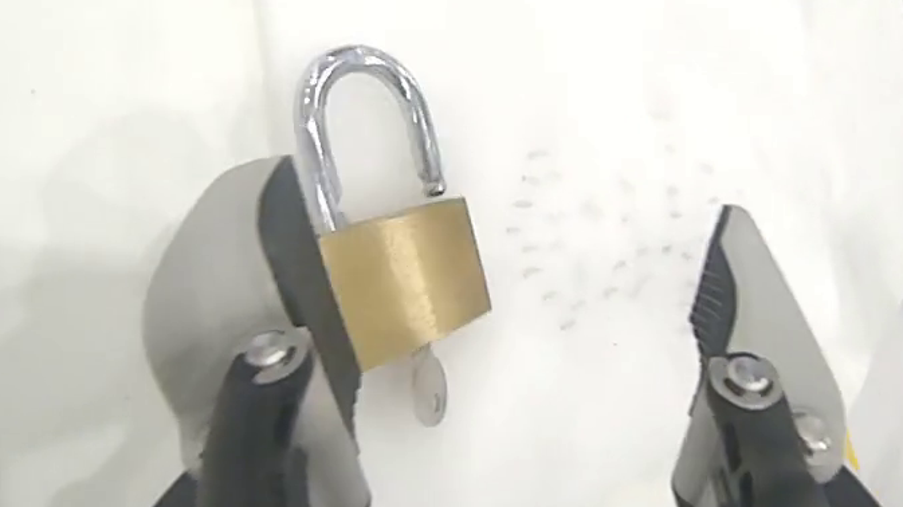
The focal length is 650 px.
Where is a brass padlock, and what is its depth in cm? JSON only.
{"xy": [404, 274], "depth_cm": 15.6}
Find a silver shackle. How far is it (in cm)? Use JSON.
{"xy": [338, 62], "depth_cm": 16.0}
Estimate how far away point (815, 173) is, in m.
0.37
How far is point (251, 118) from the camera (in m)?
0.15
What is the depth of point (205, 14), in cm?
14.6
